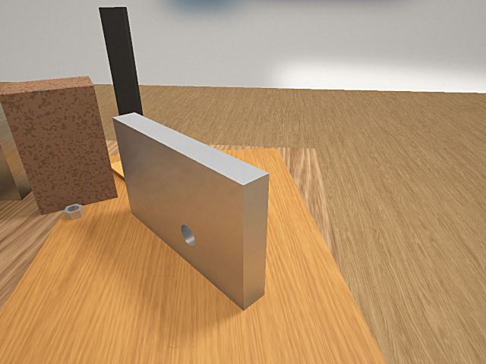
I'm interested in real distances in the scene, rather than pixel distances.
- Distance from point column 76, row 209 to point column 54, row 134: 96mm
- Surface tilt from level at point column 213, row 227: 90 degrees
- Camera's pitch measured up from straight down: 61 degrees
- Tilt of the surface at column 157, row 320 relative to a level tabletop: 0 degrees
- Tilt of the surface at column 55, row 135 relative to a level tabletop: 90 degrees
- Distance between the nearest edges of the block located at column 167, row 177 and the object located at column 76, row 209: 59mm
